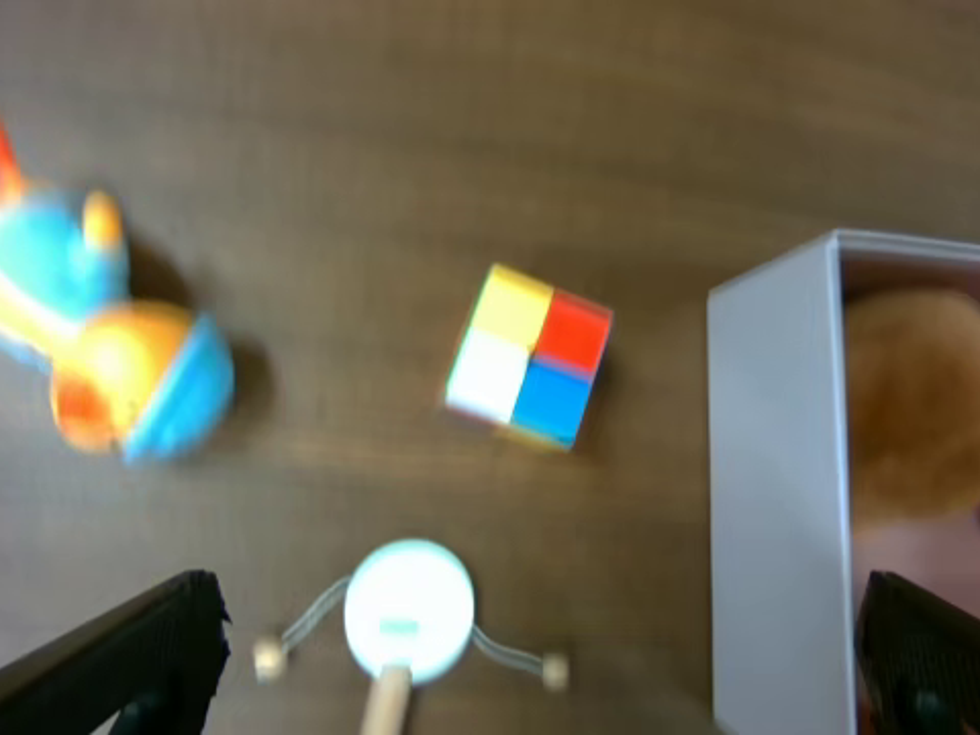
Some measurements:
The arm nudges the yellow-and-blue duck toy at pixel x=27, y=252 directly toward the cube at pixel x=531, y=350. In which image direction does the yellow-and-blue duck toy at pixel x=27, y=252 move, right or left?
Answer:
right
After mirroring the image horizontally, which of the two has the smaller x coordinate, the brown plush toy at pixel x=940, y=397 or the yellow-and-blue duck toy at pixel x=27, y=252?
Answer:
the brown plush toy
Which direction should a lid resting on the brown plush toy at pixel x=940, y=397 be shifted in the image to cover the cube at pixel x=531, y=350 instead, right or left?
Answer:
left
